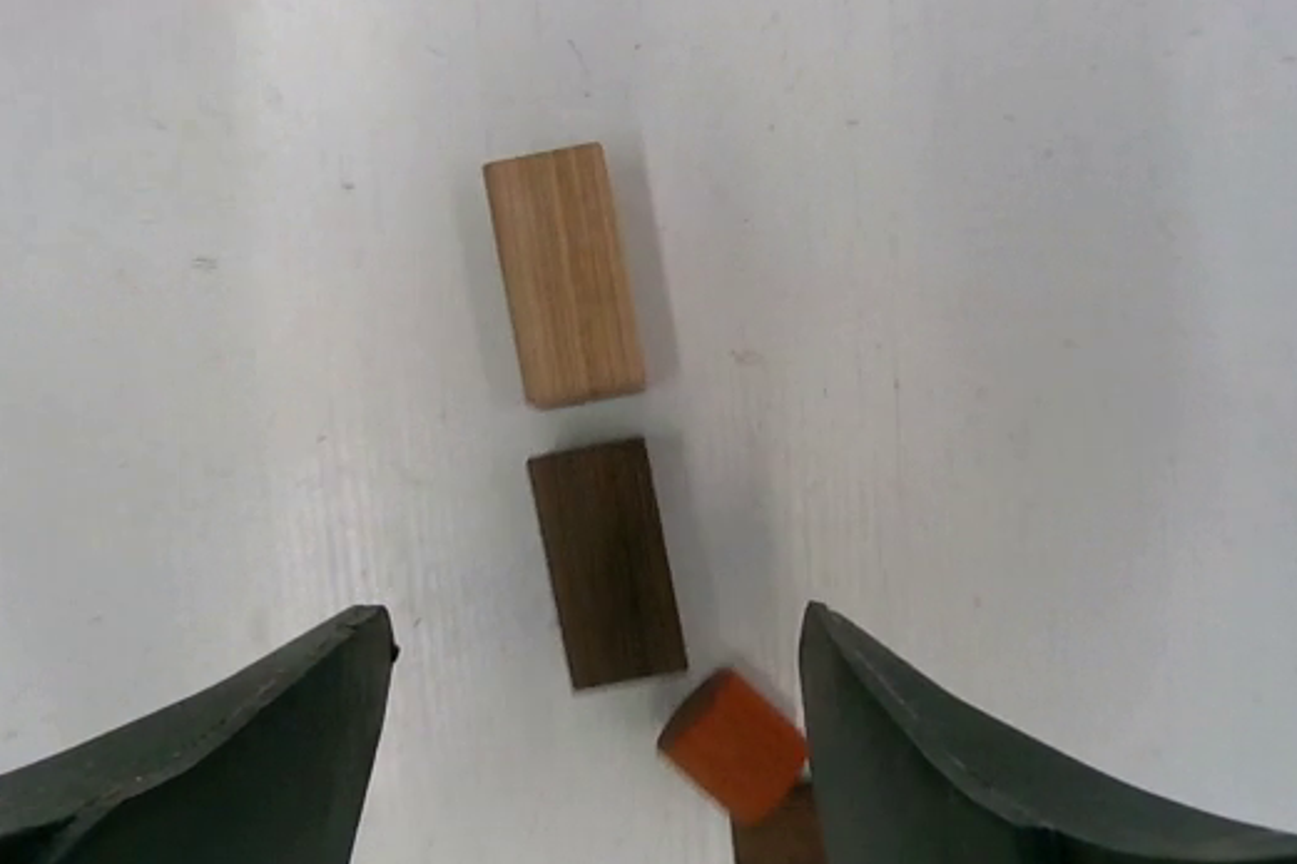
* **the dark block @ (598, 514) major axis length:** 58 mm
* **gripper opening for the dark block @ (598, 514):** 29 mm
